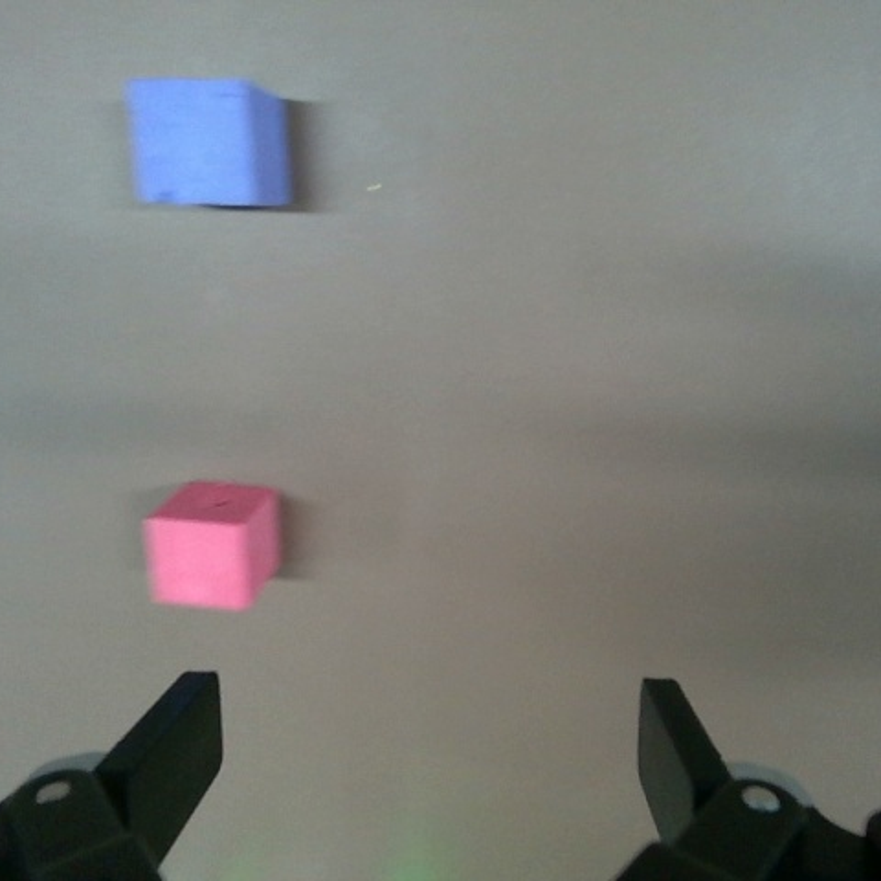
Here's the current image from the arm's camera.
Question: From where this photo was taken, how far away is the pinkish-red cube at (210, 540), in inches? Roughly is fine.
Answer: 17

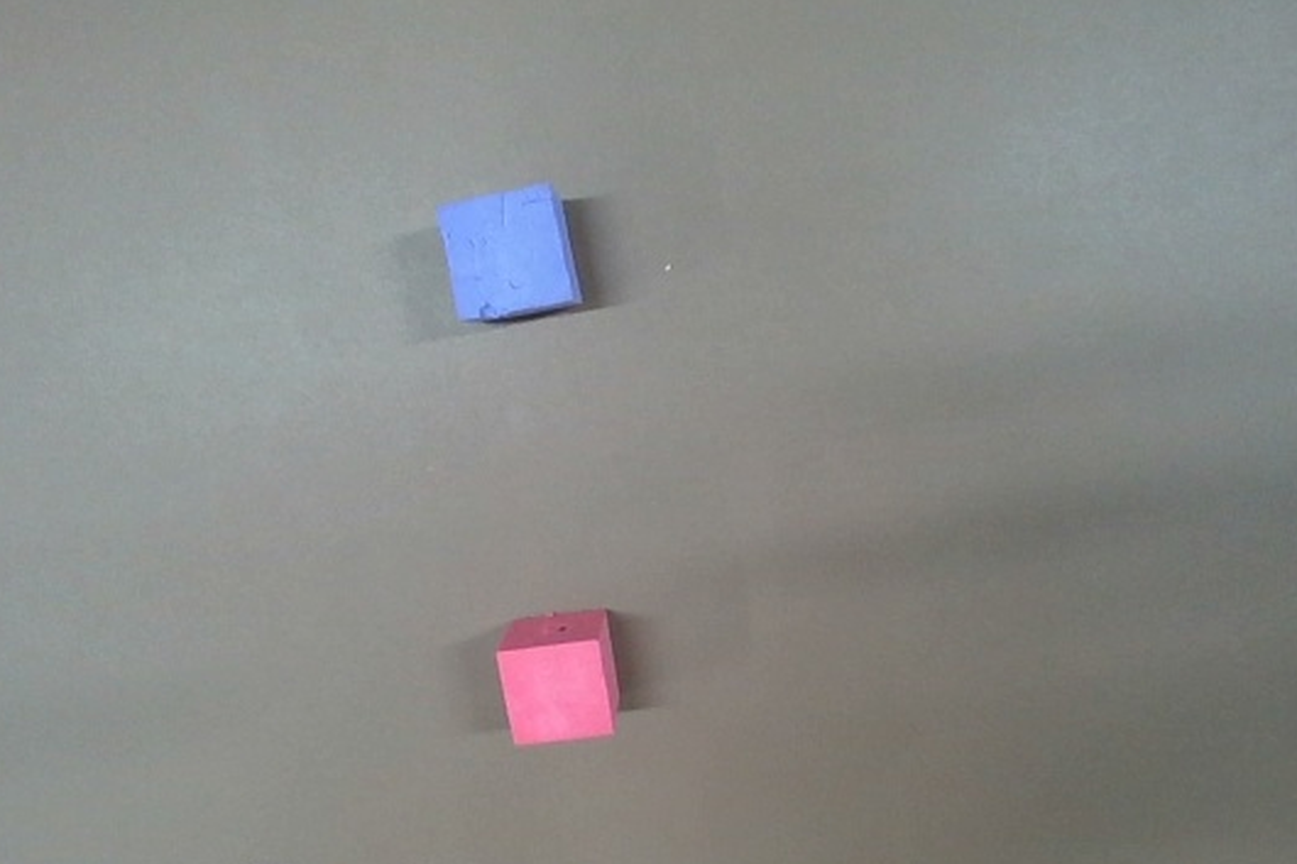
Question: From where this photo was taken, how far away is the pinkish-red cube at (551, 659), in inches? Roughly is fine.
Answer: 21

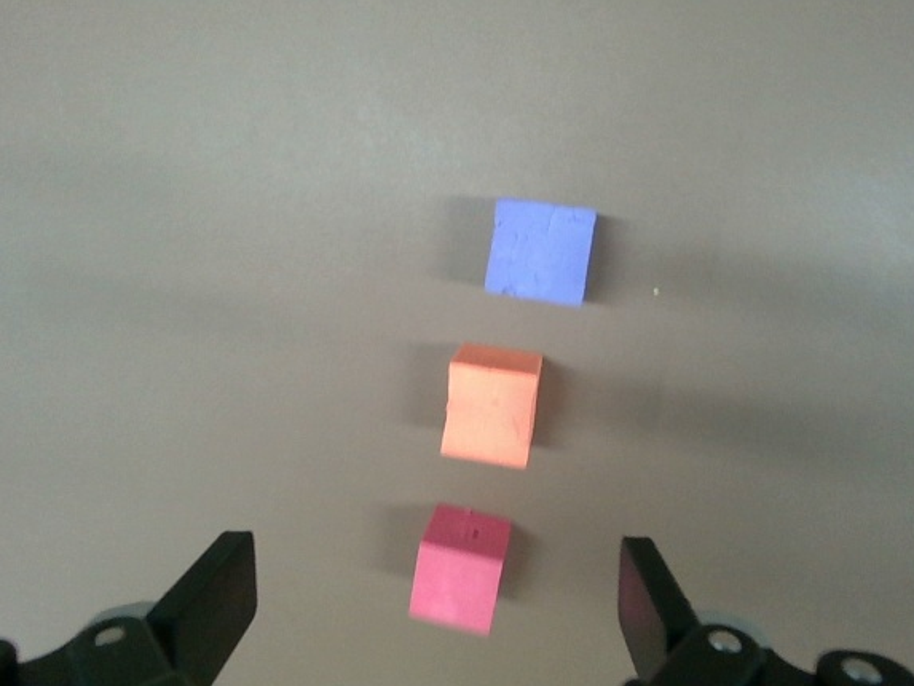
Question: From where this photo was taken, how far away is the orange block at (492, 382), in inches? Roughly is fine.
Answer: 16

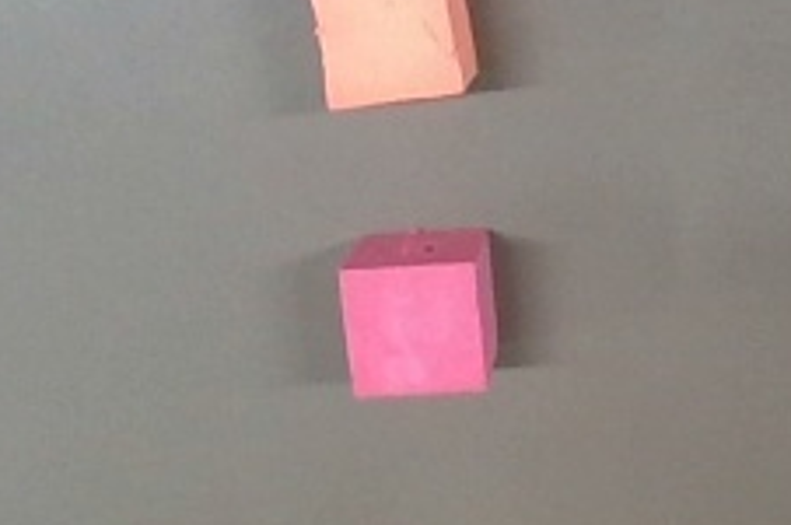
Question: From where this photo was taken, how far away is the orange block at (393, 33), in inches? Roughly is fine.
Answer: 22

